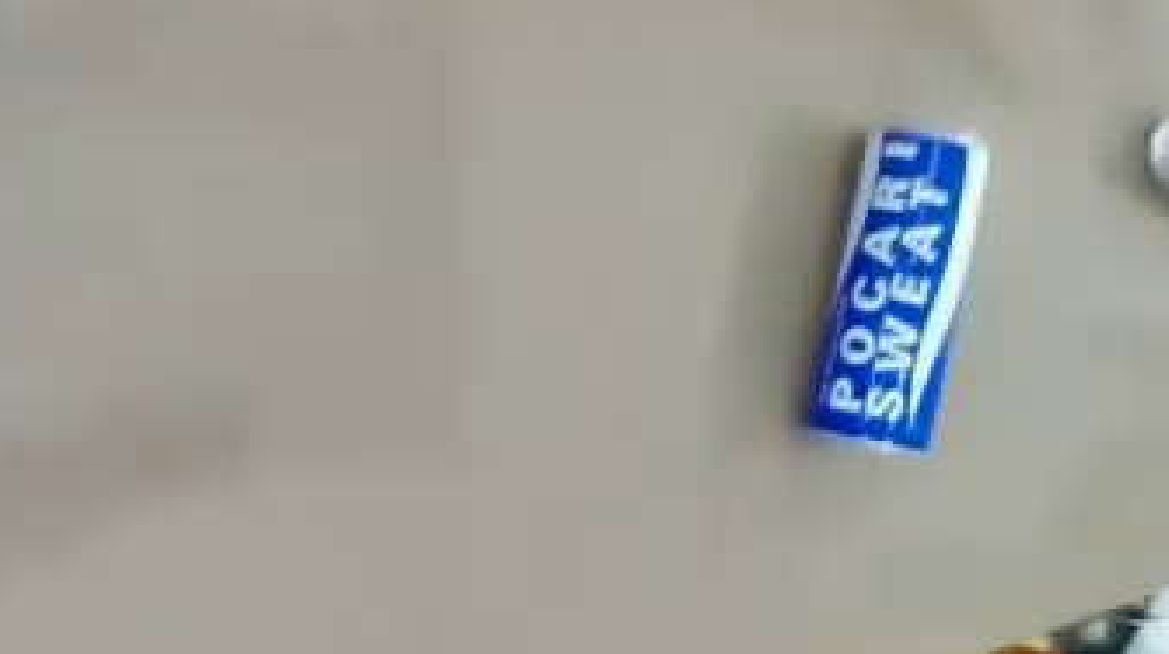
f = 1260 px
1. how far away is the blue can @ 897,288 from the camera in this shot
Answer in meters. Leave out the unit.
0.499
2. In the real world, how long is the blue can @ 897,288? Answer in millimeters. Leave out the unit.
130
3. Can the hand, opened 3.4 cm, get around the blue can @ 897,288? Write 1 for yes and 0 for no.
0
